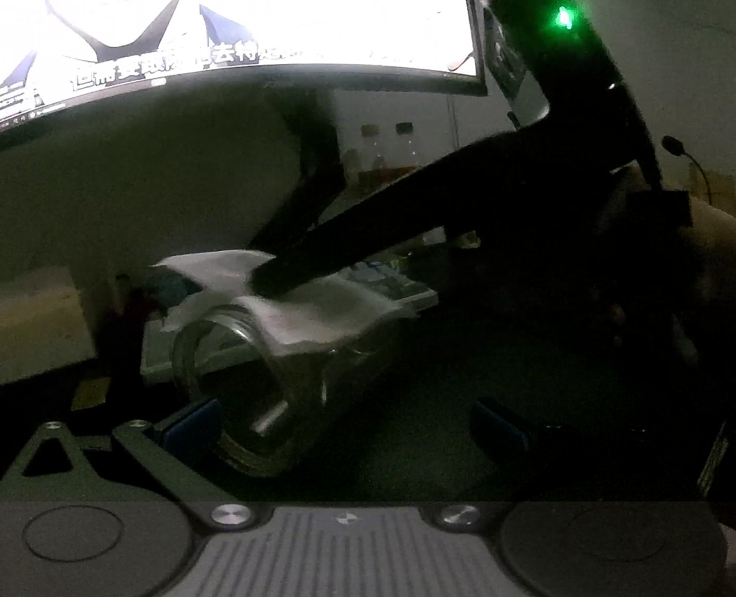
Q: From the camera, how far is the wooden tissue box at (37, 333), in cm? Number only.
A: 30.0
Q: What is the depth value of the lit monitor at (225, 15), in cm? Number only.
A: 26.8
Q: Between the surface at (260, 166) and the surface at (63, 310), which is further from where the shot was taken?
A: surface at (260, 166)
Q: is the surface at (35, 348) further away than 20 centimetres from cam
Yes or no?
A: Yes.
